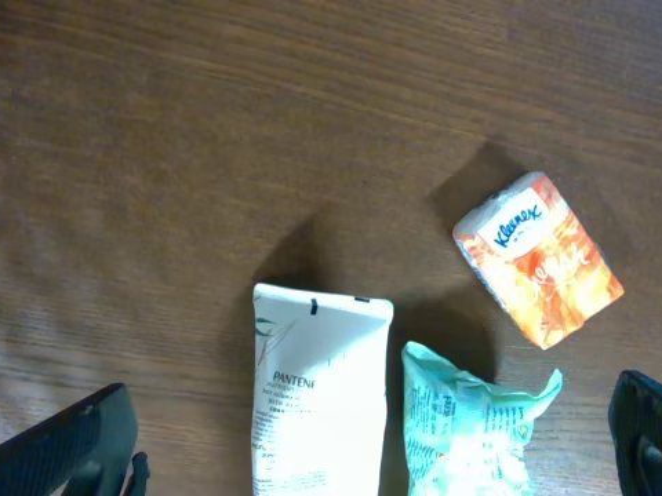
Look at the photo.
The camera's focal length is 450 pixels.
Along whichever side is longest, how long is the orange-red pack at 531,252? Report lengths in centimetres. Reply in plain English.

The overall length of the orange-red pack at 531,252 works out to 7.7 centimeters.

Width across the orange-red pack at 531,252, please. Report lengths in centimetres. Reply in plain English.

In reality, the orange-red pack at 531,252 is 5.4 centimeters wide.

How far back from the lens is the pale green pouch at 469,418? Report lengths in centimetres. Reply in plain English.

As far as I can tell, the pale green pouch at 469,418 is 20.4 centimeters from the camera.

Say how far the pale green pouch at 469,418 is from the tube at 320,329. Report lengths in centimetres. Reply in plain English.

The direct distance between the pale green pouch at 469,418 and the tube at 320,329 works out to 7.9 centimeters.

